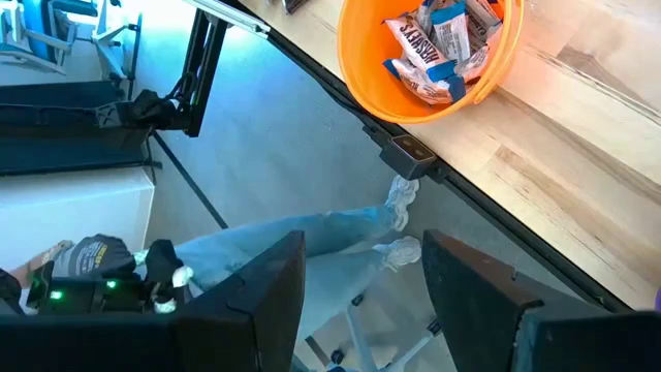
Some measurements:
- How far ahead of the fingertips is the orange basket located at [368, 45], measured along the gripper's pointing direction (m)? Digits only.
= 0.262
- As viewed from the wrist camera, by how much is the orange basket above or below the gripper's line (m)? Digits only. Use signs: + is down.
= -0.069
